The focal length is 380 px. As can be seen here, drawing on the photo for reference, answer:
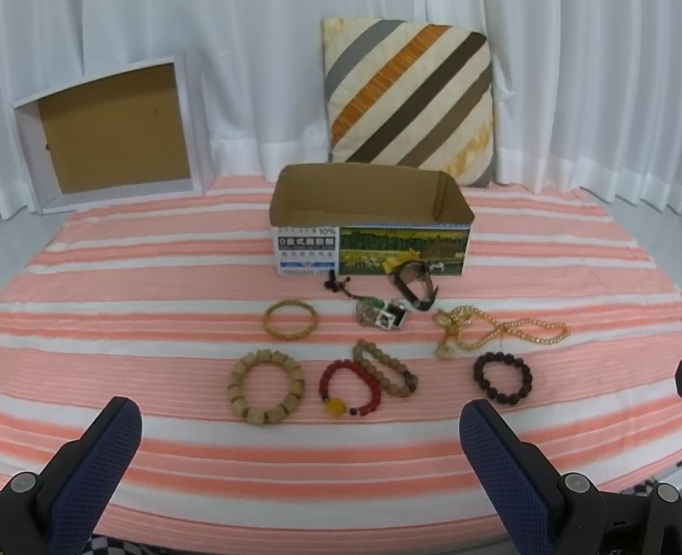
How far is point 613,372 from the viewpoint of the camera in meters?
0.391

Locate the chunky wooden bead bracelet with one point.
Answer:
(266, 388)

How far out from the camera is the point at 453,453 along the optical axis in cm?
31.8

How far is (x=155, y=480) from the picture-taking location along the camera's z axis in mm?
275

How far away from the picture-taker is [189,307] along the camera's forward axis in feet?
1.562

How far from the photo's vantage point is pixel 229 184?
822 mm

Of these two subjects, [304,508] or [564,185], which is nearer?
[304,508]

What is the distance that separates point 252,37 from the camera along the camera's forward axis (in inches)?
26.37

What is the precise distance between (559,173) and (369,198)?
585mm

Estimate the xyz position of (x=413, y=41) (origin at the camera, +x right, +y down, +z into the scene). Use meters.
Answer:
(0.171, -0.510, 0.700)

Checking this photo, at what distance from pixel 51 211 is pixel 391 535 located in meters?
1.000

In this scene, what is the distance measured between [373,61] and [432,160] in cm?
25.0

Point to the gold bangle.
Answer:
(291, 319)

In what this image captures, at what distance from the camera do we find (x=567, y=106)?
29.87 inches

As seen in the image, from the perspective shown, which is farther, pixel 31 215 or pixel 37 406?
pixel 31 215

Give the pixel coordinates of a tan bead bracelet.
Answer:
(385, 368)

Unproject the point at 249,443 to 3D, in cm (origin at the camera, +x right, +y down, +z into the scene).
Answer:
(-8.2, 15.4, 32.1)

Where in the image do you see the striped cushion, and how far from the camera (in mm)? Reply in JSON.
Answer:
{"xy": [410, 98], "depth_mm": 734}

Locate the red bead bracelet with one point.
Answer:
(350, 391)

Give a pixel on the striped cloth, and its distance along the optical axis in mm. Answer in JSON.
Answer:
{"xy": [155, 279], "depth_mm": 525}

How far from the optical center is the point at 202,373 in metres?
0.386

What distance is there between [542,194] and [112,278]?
0.968 m

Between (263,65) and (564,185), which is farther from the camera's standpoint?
(564,185)
